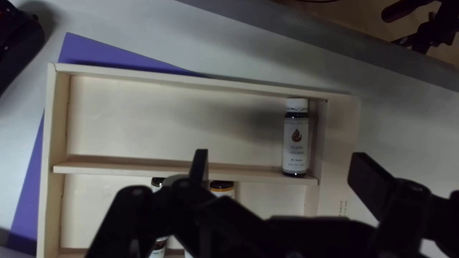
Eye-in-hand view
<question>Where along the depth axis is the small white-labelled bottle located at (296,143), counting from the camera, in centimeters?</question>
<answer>26.8 cm</answer>
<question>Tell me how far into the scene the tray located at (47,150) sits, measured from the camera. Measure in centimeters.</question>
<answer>21.9 cm</answer>
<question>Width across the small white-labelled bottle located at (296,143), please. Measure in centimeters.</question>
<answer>2.6 cm</answer>
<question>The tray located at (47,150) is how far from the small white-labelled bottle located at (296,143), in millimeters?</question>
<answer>225 mm</answer>
